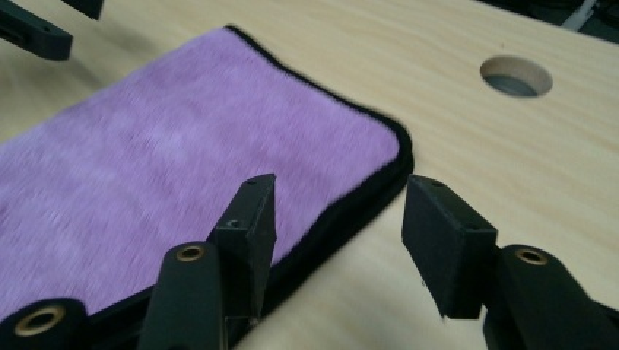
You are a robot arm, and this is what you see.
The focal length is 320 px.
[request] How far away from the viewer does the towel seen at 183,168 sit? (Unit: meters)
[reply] 0.187
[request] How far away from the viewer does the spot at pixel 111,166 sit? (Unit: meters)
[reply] 0.190
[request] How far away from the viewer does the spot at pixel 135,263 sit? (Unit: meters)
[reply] 0.157
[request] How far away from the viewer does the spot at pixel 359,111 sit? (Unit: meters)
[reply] 0.206
